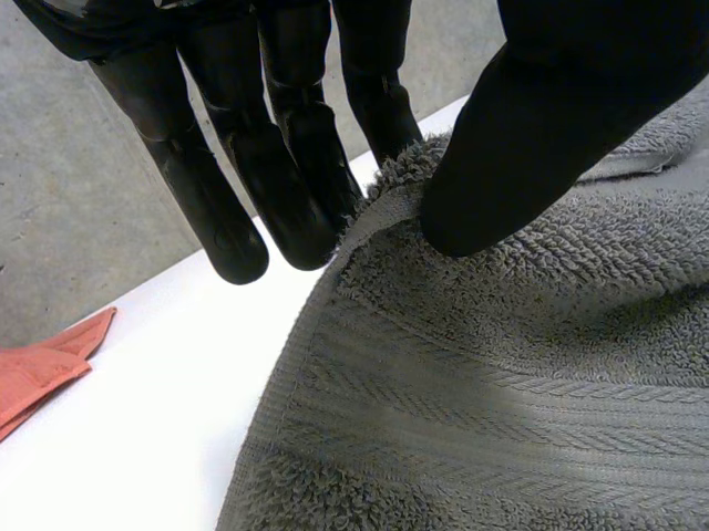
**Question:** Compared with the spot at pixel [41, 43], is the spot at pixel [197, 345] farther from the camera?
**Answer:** no

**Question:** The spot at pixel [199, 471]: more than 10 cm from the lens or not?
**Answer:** yes

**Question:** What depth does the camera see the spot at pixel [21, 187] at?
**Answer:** 50.7 cm

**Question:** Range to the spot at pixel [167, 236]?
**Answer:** 61.2 cm

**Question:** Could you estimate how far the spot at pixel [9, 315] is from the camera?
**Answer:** 51.7 cm

